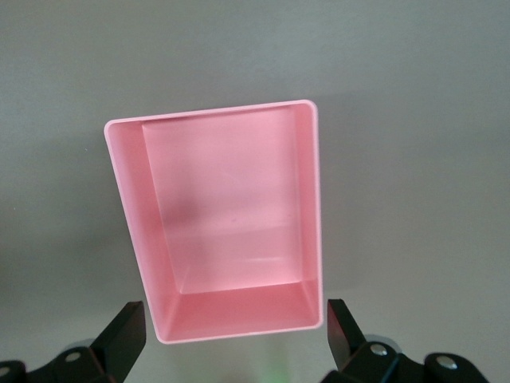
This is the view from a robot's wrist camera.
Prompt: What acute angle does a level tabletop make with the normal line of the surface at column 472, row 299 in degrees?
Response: 90 deg

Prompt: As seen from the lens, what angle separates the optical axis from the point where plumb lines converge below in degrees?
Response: 19 deg

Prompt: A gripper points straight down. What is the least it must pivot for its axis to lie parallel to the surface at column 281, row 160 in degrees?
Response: 89 deg

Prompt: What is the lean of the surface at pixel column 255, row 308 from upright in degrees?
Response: 4 deg

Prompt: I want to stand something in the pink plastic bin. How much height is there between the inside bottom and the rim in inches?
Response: 4 in

